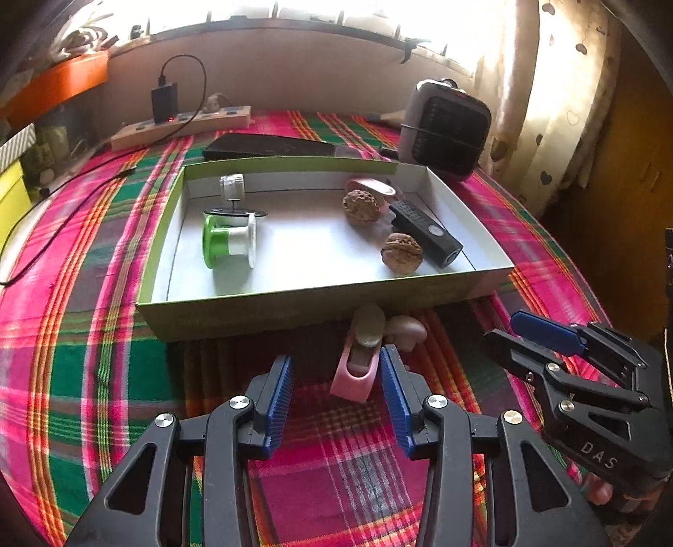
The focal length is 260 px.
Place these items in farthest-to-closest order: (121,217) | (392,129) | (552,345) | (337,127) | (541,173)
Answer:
(541,173)
(392,129)
(337,127)
(121,217)
(552,345)

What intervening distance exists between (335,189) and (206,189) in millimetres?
123

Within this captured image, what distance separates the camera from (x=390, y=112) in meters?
0.476

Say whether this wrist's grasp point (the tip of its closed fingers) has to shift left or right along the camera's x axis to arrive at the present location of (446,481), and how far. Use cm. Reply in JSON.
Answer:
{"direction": "right", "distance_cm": 2.7}

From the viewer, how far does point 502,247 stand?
251mm

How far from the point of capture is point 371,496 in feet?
0.306

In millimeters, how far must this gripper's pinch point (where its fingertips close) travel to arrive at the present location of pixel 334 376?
13

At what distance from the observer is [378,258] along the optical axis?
193 mm

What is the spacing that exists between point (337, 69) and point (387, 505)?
66.4 centimetres

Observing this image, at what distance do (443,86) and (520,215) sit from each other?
235mm

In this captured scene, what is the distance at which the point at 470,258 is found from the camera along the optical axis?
0.211m

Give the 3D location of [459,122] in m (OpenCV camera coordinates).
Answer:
(0.157, -0.210, 0.258)

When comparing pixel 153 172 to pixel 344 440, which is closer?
pixel 344 440

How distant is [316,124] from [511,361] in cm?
46.2

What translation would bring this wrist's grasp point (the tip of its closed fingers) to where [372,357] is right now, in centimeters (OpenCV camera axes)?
(1.8, 0.0, -0.5)

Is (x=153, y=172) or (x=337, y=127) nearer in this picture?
(x=153, y=172)

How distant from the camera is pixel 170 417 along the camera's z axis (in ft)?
0.213

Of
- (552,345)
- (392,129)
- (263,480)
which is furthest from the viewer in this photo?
(392,129)

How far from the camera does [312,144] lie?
0.301 m

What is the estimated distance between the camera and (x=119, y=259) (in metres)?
0.150

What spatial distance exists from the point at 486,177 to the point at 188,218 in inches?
19.46

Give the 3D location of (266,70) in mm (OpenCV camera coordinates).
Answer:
(-145, -446, 387)

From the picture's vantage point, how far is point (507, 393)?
139 millimetres

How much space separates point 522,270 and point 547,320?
0.128 metres

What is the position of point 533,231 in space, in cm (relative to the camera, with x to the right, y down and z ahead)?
(30.4, -8.4, 31.0)

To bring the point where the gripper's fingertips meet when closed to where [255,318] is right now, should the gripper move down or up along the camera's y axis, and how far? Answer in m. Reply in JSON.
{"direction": "up", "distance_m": 0.018}

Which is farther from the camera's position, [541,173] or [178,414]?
[541,173]
